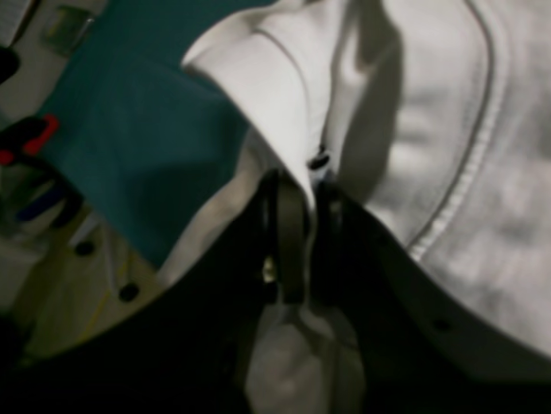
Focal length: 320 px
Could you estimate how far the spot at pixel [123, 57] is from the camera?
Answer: ~399 millimetres
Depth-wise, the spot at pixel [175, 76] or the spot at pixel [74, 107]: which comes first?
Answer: the spot at pixel [175, 76]
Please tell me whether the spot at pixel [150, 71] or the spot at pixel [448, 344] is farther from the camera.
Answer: the spot at pixel [150, 71]
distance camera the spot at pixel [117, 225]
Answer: ~338 millimetres
